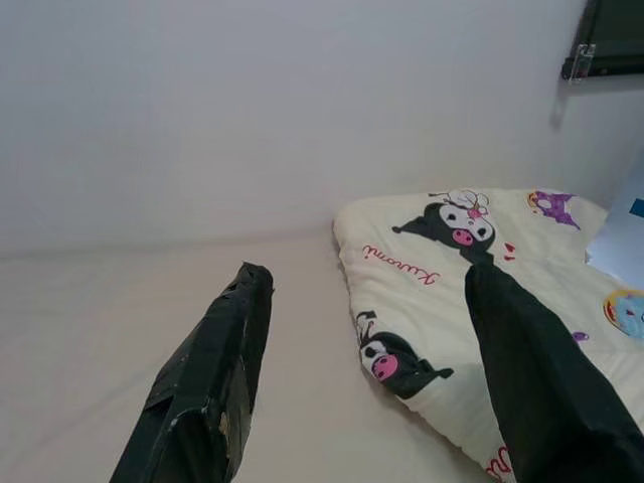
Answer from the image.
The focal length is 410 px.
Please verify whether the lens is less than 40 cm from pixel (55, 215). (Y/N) N
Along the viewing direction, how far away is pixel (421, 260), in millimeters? Depth: 768 mm.
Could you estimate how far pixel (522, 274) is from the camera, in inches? Pixel (522, 274) sits about 29.3 in away.
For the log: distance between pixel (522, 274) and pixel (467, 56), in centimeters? The distance is about 46.1 cm.
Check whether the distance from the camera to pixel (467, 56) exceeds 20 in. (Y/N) Y
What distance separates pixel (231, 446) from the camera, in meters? The depth is 0.070 m.
